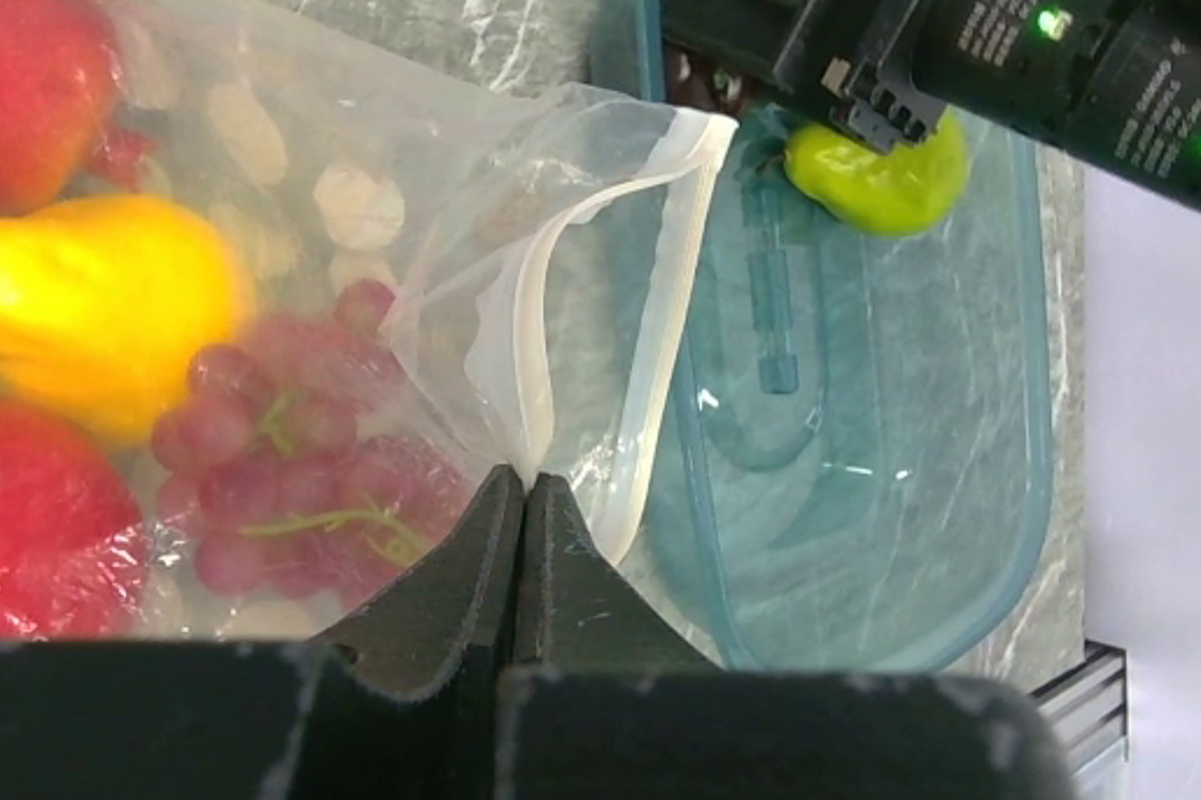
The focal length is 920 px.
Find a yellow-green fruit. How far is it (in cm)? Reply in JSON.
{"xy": [903, 192], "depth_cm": 43.6}
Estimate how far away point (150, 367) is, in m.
0.23
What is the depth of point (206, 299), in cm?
24.1
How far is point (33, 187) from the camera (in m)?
0.22
